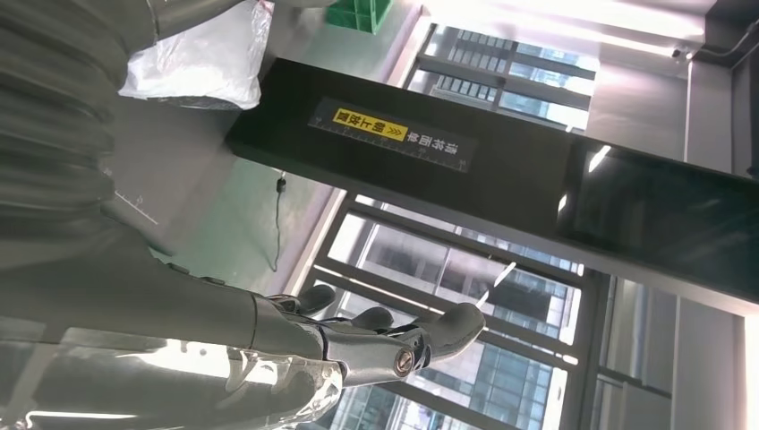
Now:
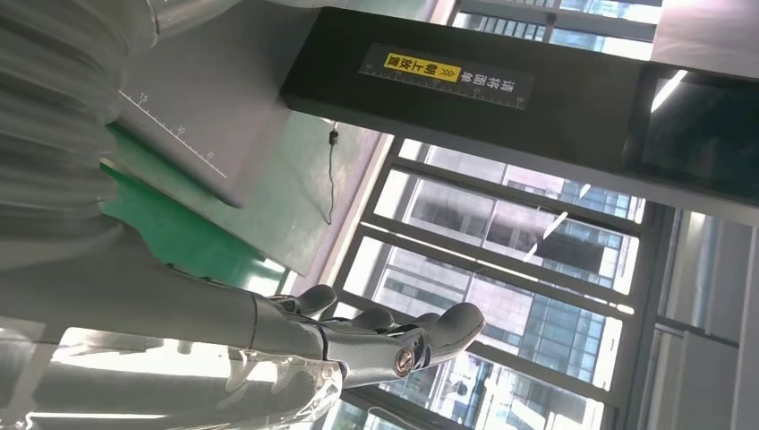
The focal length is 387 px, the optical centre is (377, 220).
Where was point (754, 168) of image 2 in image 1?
[670, 240]
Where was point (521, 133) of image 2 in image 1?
[463, 194]
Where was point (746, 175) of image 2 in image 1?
[663, 246]
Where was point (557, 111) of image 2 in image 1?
[496, 176]
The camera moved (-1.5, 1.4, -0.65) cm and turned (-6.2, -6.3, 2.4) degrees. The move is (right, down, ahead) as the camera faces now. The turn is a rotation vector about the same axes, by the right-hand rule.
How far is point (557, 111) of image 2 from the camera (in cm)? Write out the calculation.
Same point in image 1: (496, 176)
Lens distortion: small
Without the rotation = (496, 176) rotated by (6.2, 6.3, -2.4) degrees = (544, 124)
Parallax in x = 544 - 557 = -13 px
Pixels from centre = 544 - 377 = 167 px
Depth = (focal length · move right - pixels from centre · move ahead) / parallax = (387 · (-1.5) - 167 · (-0.65)) / (-13) = (-580.5 - (-108.55)) / (-13) = -471.95 / (-13) = 36.3 cm
